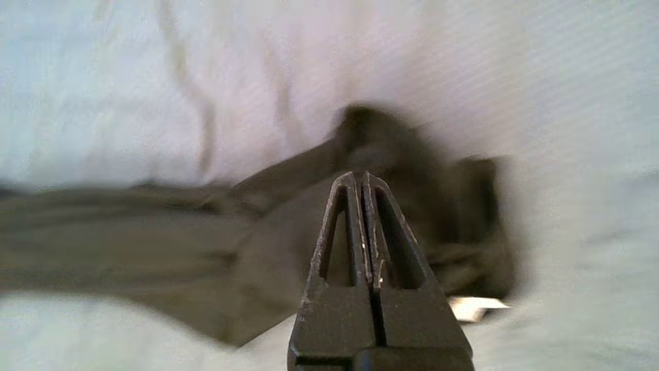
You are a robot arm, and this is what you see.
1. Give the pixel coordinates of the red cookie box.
No red cookie box in view, so I can't say.
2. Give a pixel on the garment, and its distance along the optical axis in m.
(154, 248), 0.291 meters
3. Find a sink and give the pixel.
I can't tell, because I don't see any sink.
